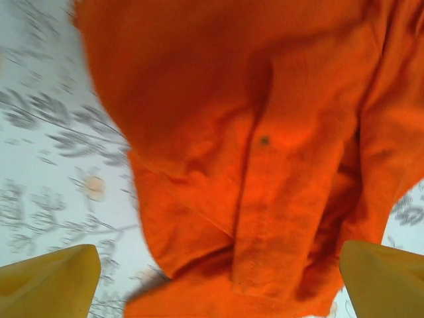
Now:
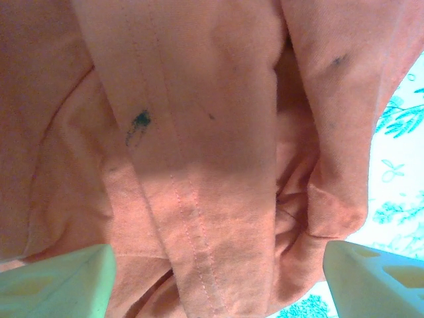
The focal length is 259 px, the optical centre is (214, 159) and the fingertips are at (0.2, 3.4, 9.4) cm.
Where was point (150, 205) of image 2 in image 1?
[242, 192]
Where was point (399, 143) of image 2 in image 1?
[402, 229]
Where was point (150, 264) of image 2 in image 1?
[218, 234]
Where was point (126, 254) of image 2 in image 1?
[209, 219]
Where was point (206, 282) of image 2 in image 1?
[255, 259]
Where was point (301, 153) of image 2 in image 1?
[338, 205]
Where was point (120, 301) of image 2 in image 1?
[188, 250]
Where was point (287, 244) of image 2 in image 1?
[312, 261]
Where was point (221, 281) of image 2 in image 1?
[265, 262]
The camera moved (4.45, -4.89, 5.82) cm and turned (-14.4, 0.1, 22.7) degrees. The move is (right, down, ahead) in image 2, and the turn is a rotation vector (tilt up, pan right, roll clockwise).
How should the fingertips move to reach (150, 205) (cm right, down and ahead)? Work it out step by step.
Match in image 1: (242, 192)
Lens distortion: small
Without the rotation = (242, 192) rotated by (14.4, -0.1, -22.7) degrees = (239, 115)
Disparity in y = 115 − 205 = -90 px
Pixels from centre = 115 − 159 = -44 px
Depth = (focal length × move down − pixels from centre × move ahead) ÷ disparity = (259 × (-4.89) − (-44) × 5.82) ÷ (-90) = (-1266.51 − (-256.08)) ÷ (-90) = -1010.43 ÷ (-90) = 11.2 cm
Right of the camera = (x − centre x) × depth ÷ focal length = (150 − 214) × 11.2 ÷ 259 = -2.8 cm
Down from the camera = (y − centre y) × depth ÷ focal length = (205 − 159) × 11.2 ÷ 259 = 2.0 cm
From the fingertips = (right, down, depth) − fingertips = (-2.8, 2.0, 11.2) − (0.2, 3.4, 9.4) = (-3.0, -1.4, 1.8) cm
Between the fingers? no
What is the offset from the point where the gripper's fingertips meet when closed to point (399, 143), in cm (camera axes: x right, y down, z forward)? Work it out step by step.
Match in image 1: (402, 229)
Lens distortion: small
Without the rotation = (402, 229) rotated by (14.4, -0.1, -22.7) degrees = (401, 87)
Disparity in y = 87 − 143 = -56 px
Pixels from centre = 87 − 159 = -72 px
Depth = (focal length × move down − pixels from centre × move ahead) ÷ disparity = (259 × (-4.89) − (-72) × 5.82) ÷ (-56) = (-1266.51 − (-419.04)) ÷ (-56) = -847.47 ÷ (-56) = 15.1 cm
Right of the camera ≈ 10.9 cm
Down from the camera ≈ -1.0 cm
From the fingertips = (right, down, depth) − fingertips = (10.9, -1.0, 15.1) − (0.2, 3.4, 9.4) = (10.7, -4.4, 5.7) cm
Between the fingers? no
